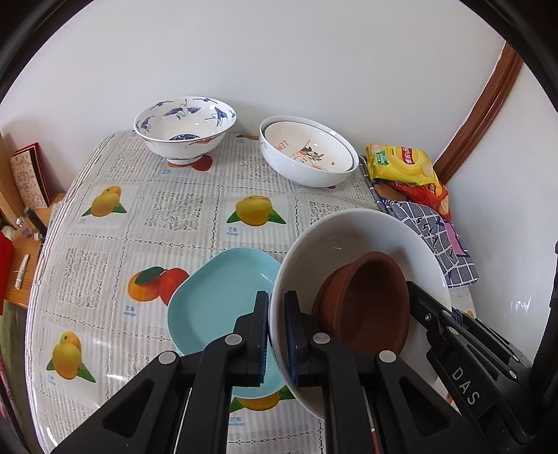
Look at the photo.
Query: Which would the camera see as farther away: the teal square plate @ (209, 307) or the spot at (311, 284)?
Result: teal square plate @ (209, 307)
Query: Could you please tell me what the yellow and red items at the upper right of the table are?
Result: They look like shiny snack-style packets, one yellow and one red.
Query: I need to know which of the spot at (419, 192) and the big white ceramic bowl @ (352, 244) is farther from the camera.
Result: spot at (419, 192)
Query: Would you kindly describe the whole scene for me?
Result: A table with a fruit-patterned cloth stands against a pale wall, holding several bowls, a plate, some packets and a patterned cloth. Black gripper fingers reach in from the lower right, in front of a large bowl with a brown bowl inside it. Part of a wooden shelf with a few items is visible at the left edge.
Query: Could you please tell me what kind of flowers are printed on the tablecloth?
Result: The tablecloth's print shows fruit, not flowers.
Query: Looking at this photo, what's the depth of the spot at (381, 175), in mm?
Result: 426
Query: What's the straight distance from the spot at (172, 180) over to the teal square plate @ (209, 307), in mm?
Result: 222
